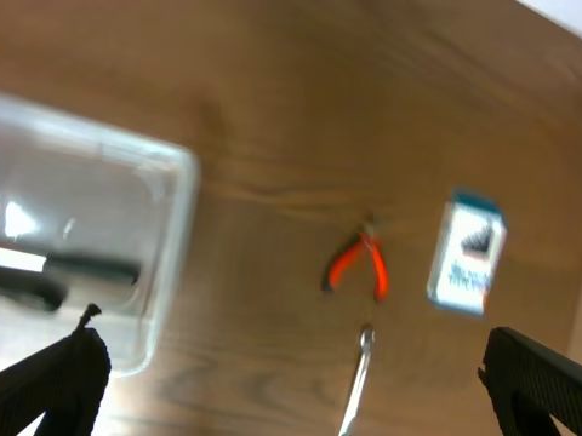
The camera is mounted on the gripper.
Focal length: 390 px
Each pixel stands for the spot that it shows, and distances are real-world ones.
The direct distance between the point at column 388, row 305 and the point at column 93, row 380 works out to forty-four centimetres.
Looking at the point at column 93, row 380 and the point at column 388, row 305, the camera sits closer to the point at column 93, row 380.
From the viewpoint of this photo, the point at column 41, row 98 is thirty-seven centimetres away.
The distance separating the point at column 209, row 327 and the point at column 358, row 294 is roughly eighteen centimetres.
